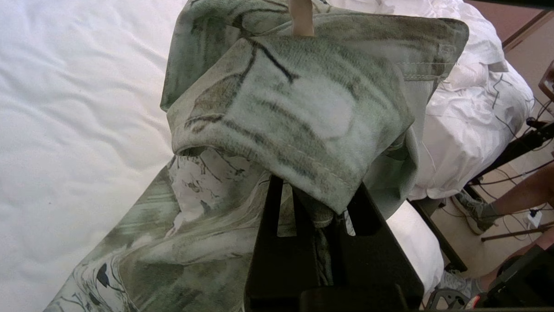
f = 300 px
How far away does pixel (47, 303) sit from the point where this was shot? Report lengths in centimeters.
roughly 26.3 cm
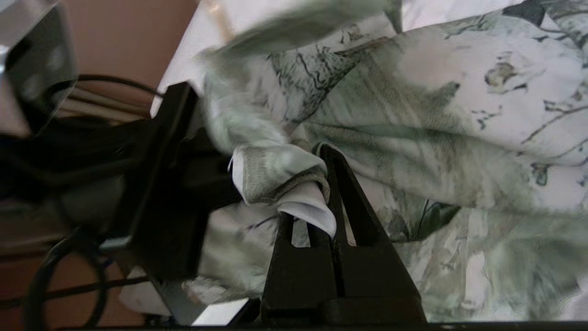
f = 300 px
How far away does pixel (238, 15) sit from the point where this was shot? Report lengths in centimeters.
roughly 58.6 cm
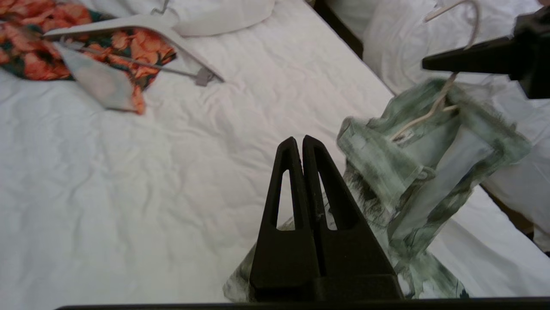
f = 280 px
How far away does pixel (44, 111) sit from the point where this was shot? Report lengths in centimeters.
roughly 58.8 cm
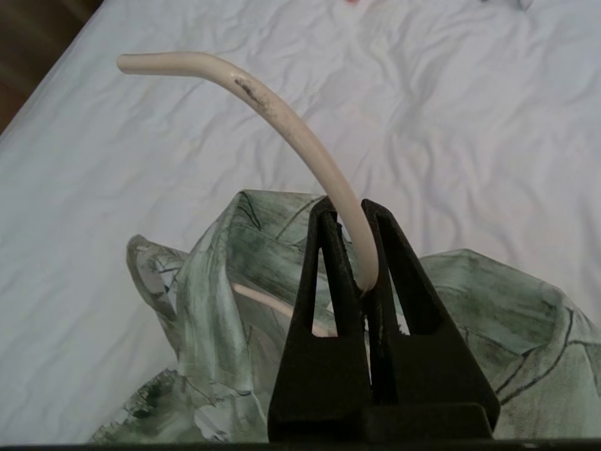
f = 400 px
How far away does pixel (51, 32) sit from the point where this was shot? Report lengths in centimeters.
roughly 139.8 cm
